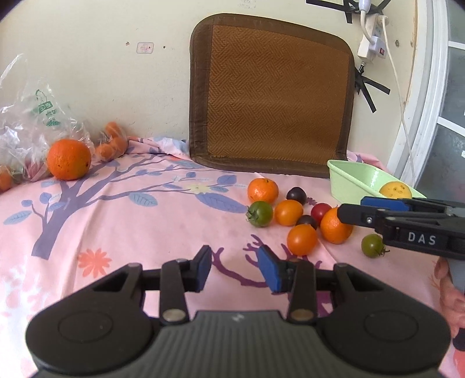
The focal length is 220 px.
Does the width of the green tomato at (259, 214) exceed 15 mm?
yes
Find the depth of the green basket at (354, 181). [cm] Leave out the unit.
28.4
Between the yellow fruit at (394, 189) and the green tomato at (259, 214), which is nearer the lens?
green tomato
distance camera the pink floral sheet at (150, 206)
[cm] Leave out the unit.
23.6
